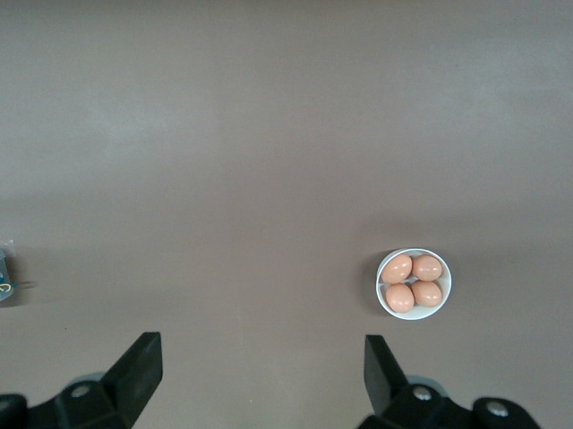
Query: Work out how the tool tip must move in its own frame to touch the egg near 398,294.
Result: It's 0.188m right, 0.108m down and 0.370m forward in the gripper's frame.
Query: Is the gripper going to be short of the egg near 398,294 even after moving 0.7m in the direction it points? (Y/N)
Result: N
